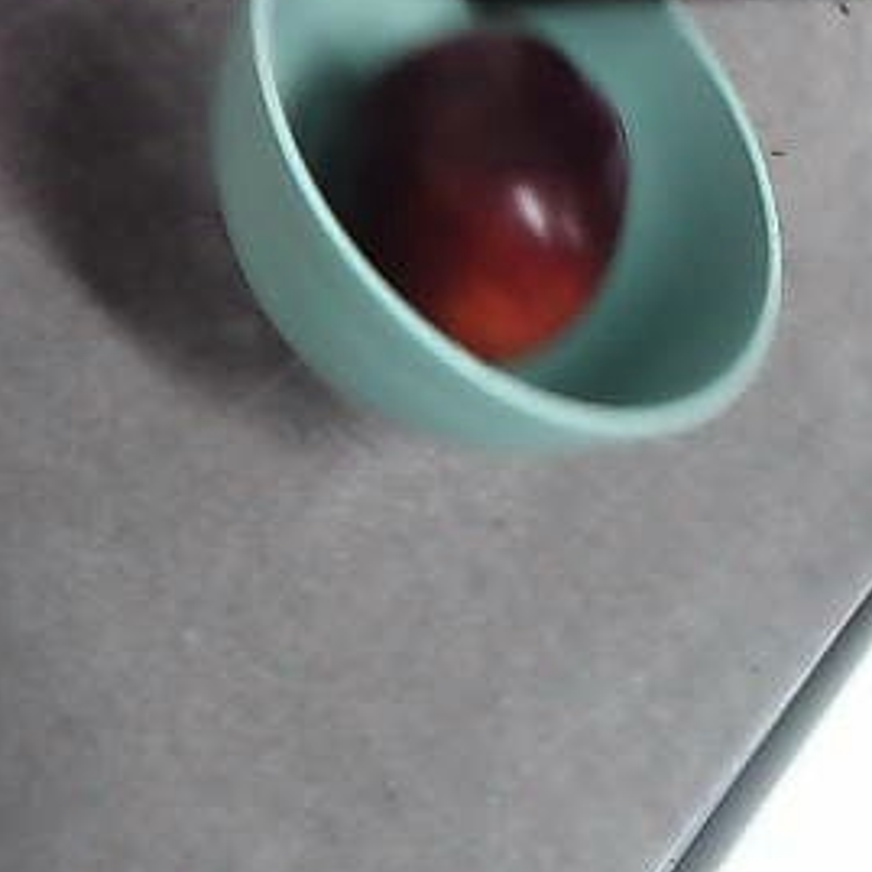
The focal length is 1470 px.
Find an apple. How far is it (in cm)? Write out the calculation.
Position in the image: (491, 176)
Opposite edges: (384, 76), (595, 287)
Size in the image = sqrt((595 - 384)**2 + (287 - 76)**2) = 298 px
Real size ~ 5.9 cm
Distance = focal length * real size / size in the image = 1470 * 5.9 / 298 = 29.1 cm
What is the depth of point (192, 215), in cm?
33.8
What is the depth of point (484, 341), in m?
0.299
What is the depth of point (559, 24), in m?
0.317
